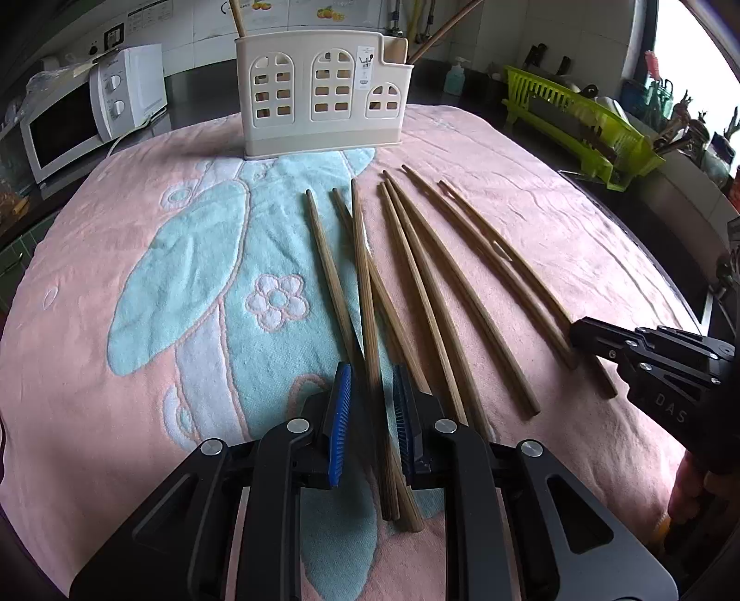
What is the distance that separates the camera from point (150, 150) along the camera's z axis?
306mm

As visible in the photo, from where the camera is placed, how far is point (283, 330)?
0.483 ft

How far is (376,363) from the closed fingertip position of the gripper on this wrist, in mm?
6

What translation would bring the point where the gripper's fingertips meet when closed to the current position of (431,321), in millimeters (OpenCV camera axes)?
(33, -23, 24)

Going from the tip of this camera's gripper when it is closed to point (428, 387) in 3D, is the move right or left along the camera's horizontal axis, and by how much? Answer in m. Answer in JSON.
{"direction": "right", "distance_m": 0.027}

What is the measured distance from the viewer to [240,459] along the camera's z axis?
0.063 meters

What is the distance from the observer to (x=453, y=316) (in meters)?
0.164

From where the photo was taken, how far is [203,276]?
16.3 centimetres

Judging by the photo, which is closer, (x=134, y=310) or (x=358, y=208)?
(x=134, y=310)

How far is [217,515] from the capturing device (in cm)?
4.2

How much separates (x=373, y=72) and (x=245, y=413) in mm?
326

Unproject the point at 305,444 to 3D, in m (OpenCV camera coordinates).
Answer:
(-0.019, 0.040, 0.070)

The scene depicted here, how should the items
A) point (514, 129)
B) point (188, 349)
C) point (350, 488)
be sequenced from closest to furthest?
point (350, 488), point (188, 349), point (514, 129)

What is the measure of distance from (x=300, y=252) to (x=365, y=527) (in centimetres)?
16.3

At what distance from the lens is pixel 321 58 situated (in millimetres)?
205

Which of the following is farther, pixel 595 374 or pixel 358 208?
pixel 358 208

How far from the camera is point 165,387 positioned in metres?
0.115

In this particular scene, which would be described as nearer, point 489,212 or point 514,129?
point 489,212

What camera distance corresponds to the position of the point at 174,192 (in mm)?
224

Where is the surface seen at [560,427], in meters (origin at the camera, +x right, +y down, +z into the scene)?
(0.105, 0.072, 0.123)

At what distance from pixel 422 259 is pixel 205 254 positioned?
151 millimetres

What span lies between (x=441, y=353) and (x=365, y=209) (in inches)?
5.28

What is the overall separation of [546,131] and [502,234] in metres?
0.618

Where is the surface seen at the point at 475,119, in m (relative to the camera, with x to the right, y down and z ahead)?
(0.219, -0.386, 0.495)

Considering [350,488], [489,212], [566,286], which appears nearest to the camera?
[350,488]

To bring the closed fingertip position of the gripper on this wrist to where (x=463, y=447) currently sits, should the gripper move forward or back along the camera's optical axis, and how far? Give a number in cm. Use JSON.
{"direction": "back", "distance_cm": 6.6}

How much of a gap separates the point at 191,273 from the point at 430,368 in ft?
0.527
